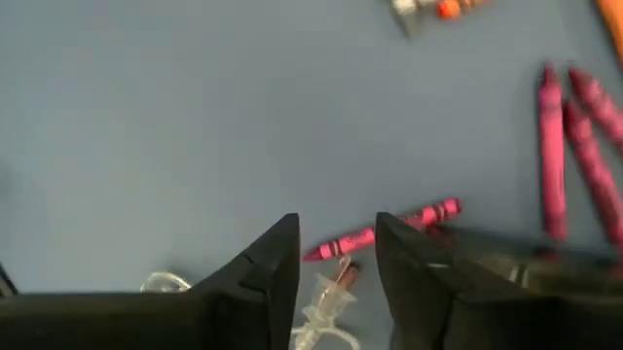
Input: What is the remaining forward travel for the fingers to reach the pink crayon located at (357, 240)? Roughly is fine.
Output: 0.06 meters
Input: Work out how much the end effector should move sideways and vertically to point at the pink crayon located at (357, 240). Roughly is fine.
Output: 0.02 meters right and 0.05 meters down
